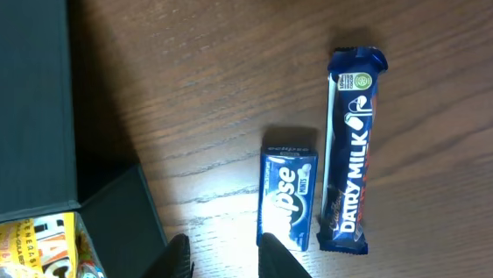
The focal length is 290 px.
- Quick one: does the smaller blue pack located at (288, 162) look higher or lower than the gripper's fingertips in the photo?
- Higher.
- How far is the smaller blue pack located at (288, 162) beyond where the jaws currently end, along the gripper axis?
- 101 millimeters.
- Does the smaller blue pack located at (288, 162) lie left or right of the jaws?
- Right.
